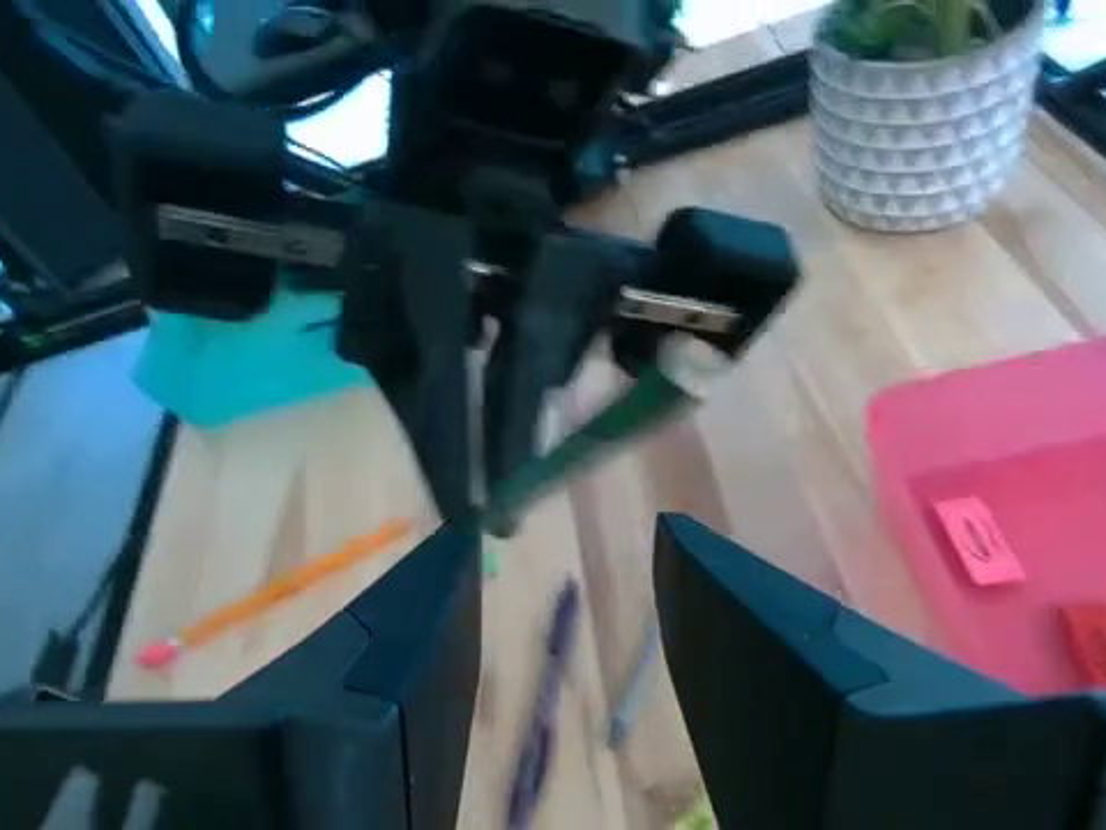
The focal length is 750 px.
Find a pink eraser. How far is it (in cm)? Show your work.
Location: (980, 542)
Edge pixels: (955, 499), (1002, 581)
Size in pixels = sqrt((1002 - 955)^2 + (581 - 499)^2) = 95 px
Real size ≈ 4.6 cm
Depth = focal length * real size / size in pixels = 750 * 4.6 / 95 = 36.3 cm
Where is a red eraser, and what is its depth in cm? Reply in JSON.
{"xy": [1097, 635], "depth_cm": 32.8}
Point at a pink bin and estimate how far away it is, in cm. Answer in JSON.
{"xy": [1067, 436], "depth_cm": 39.7}
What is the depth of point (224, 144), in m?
0.18
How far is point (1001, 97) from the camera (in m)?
0.45
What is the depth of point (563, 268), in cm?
19.0
